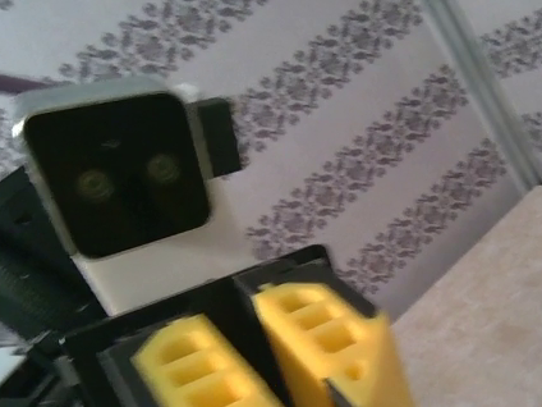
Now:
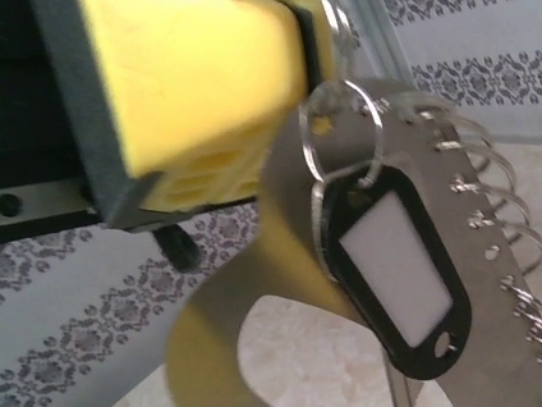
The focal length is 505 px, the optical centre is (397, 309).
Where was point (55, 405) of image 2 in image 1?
out of view
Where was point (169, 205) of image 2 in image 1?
moved
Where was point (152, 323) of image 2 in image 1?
hidden
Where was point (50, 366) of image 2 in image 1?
out of view
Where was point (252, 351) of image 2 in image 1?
out of view
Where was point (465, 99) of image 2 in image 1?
out of view
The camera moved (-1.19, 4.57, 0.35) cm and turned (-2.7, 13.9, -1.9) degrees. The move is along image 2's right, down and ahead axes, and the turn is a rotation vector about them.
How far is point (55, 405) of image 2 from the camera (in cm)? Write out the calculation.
In image 1: out of view, so can't triangulate
Estimated depth ≈ 64.9 cm
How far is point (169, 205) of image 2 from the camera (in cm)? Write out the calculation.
In image 1: it moved, so can't triangulate
Estimated depth ≈ 11.8 cm
